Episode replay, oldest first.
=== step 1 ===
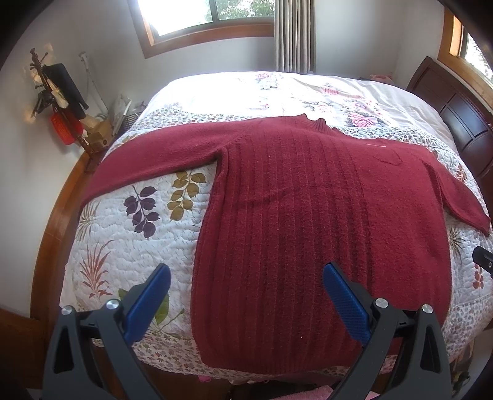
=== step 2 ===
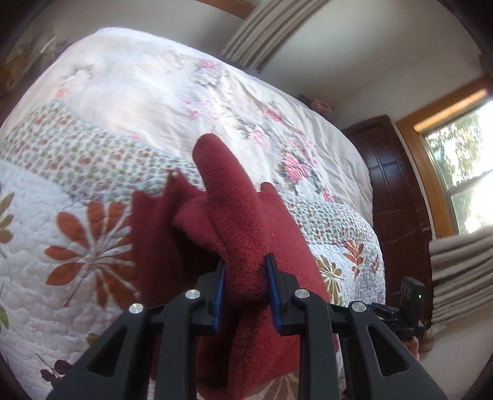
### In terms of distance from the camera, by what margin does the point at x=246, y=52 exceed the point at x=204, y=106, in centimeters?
48

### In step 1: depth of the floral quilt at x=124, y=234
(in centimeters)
26

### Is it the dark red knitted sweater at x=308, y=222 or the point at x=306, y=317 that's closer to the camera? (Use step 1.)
point at x=306, y=317

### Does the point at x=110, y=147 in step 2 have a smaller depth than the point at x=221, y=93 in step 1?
Yes

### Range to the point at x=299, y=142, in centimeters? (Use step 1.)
32

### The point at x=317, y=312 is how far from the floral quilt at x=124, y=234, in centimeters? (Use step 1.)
30

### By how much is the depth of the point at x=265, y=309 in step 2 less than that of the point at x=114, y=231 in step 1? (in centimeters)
15

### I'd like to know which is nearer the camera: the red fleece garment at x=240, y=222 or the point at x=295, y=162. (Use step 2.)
red fleece garment at x=240, y=222

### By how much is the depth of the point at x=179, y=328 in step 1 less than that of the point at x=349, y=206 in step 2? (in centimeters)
62

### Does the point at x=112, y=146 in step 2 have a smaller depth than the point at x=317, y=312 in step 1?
No

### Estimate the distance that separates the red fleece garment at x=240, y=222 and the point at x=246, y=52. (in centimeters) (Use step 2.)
157

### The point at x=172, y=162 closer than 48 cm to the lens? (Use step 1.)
Yes

